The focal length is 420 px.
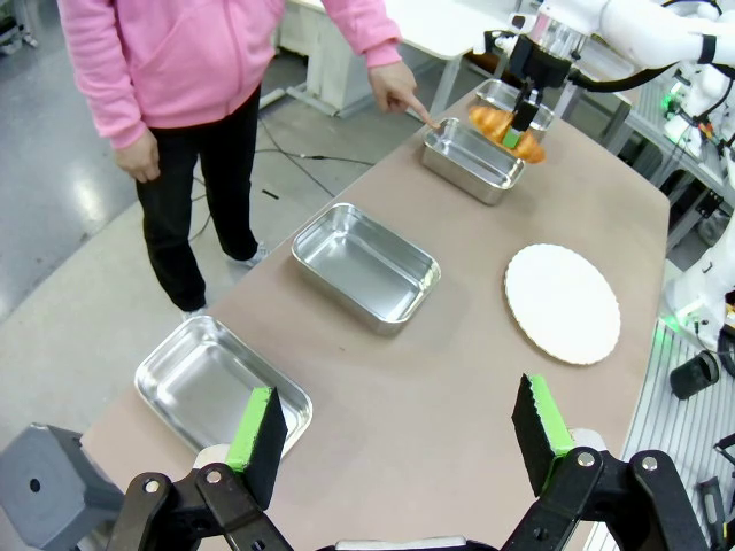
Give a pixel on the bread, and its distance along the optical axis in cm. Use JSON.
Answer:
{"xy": [507, 125], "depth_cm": 61.4}

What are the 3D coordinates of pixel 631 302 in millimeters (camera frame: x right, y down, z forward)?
(490, 39, 668)

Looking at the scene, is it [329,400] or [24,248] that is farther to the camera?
[24,248]

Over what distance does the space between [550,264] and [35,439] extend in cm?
119.0

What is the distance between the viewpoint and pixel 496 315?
0.599m

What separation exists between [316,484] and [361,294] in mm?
260

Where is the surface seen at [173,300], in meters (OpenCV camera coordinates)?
(-0.682, 0.066, 1.364)

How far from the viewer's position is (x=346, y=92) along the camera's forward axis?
6.834 feet

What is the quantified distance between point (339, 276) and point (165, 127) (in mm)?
514

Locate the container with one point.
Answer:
(465, 156)

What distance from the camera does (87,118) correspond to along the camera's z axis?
1.917 meters

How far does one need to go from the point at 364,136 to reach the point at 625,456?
1.941m

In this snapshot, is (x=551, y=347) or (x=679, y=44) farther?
(x=551, y=347)

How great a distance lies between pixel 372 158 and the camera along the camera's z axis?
2062 millimetres

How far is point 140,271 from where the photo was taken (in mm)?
1514

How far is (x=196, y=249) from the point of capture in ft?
5.286

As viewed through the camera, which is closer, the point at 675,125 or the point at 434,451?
the point at 434,451

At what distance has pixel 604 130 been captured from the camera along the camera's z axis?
2.570m

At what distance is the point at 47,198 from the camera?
1593 mm
